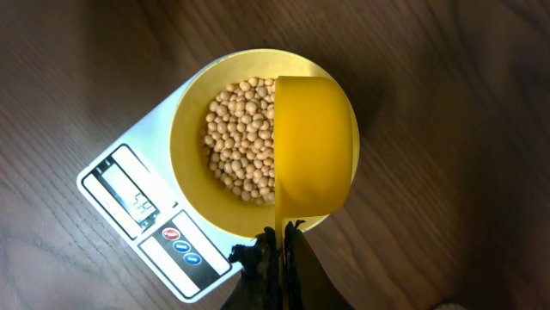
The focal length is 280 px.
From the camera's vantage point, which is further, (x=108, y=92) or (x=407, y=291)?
(x=407, y=291)

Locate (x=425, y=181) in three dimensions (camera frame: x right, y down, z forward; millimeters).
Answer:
(150, 27, 271)

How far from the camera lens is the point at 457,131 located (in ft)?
0.881

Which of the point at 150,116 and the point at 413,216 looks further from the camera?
the point at 413,216

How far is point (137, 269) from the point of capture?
0.261 metres

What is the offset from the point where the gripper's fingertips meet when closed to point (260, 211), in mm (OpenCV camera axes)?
(-8, 8, 113)

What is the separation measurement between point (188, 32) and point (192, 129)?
4.20 inches

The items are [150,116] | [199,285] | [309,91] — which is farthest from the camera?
[199,285]

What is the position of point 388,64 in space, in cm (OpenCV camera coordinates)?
(10.8, -8.3, 25.8)

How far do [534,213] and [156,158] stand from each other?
1.220 feet

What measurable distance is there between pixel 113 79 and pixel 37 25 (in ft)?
0.245

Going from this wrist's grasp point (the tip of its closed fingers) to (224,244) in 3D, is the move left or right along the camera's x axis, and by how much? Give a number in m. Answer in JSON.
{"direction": "left", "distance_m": 0.041}

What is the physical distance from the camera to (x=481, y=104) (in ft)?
0.878

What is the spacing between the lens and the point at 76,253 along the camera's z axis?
0.255m

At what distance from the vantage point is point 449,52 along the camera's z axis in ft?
0.855

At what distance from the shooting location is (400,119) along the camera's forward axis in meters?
0.263

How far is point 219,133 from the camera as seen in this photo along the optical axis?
201 millimetres

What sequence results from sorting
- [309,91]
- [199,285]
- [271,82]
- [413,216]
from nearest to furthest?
1. [309,91]
2. [271,82]
3. [199,285]
4. [413,216]

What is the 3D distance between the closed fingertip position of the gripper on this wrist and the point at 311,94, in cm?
5.9

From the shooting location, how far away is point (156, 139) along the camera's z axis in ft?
0.746

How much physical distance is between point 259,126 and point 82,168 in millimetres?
173

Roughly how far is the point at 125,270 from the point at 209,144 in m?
0.160

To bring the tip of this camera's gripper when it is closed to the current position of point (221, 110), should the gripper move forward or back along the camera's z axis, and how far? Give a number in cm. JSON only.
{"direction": "forward", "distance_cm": 10.2}

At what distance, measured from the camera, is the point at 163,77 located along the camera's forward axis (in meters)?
0.245

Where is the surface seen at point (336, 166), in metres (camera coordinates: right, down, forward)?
(0.023, 0.005, 0.101)

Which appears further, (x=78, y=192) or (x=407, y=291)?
(x=407, y=291)

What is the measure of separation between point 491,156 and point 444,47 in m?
0.117
